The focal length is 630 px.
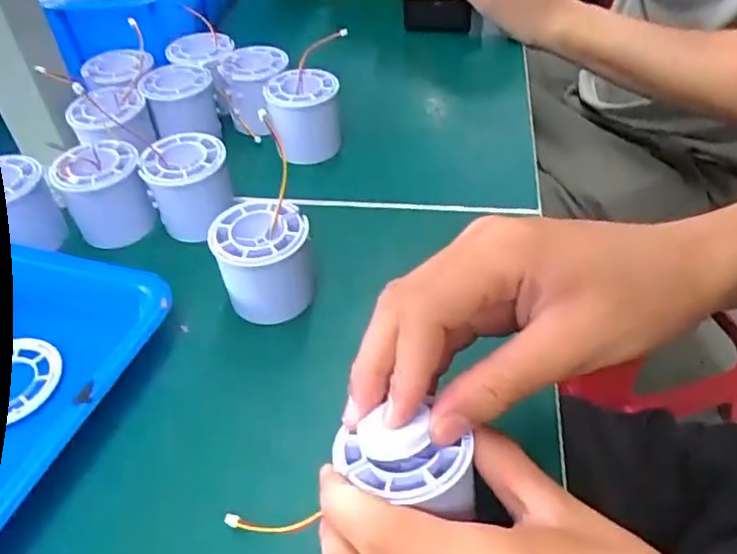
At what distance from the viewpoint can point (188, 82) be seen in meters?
0.474

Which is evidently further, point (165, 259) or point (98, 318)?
point (165, 259)

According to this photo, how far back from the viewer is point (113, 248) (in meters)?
0.430

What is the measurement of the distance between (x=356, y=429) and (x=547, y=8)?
1.621 feet

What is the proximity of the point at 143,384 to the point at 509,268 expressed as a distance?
218 millimetres

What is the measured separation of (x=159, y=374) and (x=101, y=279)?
7.1 centimetres

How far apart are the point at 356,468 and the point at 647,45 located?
51.4 centimetres

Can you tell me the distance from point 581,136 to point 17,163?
0.647 meters

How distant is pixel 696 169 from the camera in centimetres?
70.9

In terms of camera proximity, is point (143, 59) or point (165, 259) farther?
point (143, 59)

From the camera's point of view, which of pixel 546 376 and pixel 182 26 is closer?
pixel 546 376

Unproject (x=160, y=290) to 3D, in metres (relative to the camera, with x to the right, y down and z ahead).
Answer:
(-0.118, 0.008, 0.358)

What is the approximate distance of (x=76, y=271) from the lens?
14.92 inches

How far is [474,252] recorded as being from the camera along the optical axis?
239 millimetres

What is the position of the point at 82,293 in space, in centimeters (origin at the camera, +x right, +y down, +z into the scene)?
(-16.8, 1.0, 36.9)

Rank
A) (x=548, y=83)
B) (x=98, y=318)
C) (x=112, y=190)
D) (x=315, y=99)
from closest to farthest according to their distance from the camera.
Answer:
1. (x=98, y=318)
2. (x=112, y=190)
3. (x=315, y=99)
4. (x=548, y=83)

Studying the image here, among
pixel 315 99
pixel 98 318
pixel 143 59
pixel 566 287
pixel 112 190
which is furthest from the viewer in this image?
pixel 143 59

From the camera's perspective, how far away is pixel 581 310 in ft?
0.760

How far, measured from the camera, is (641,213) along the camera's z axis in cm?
71.2

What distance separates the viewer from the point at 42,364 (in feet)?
1.149

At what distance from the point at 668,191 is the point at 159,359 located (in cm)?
59.2

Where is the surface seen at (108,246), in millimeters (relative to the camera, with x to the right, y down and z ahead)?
(-177, -21, 428)

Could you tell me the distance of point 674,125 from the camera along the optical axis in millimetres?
734
